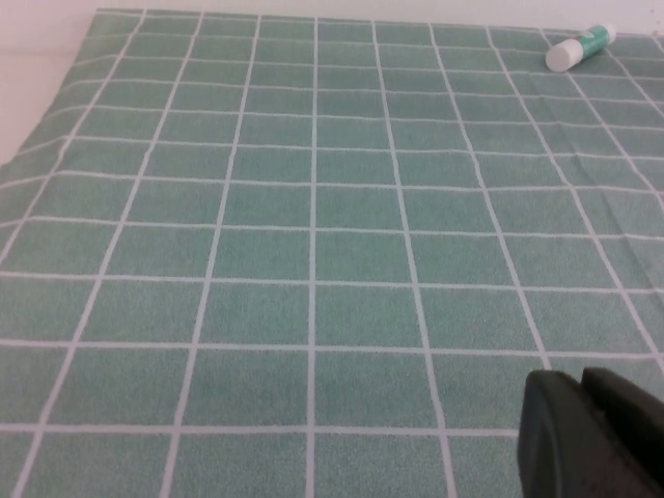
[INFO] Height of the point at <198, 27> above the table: 0.00 meters
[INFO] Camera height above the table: 0.20 meters
